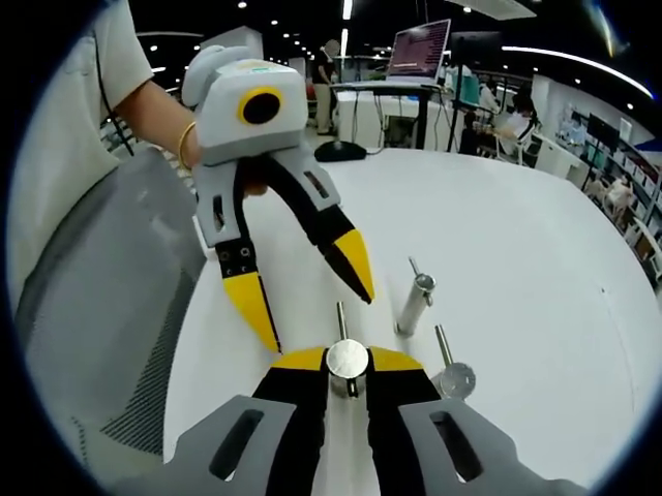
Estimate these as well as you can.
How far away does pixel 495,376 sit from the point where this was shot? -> 124mm.
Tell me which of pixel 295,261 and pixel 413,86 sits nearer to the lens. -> Pixel 295,261.
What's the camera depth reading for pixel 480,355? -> 140mm.
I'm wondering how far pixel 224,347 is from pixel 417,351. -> 156mm.
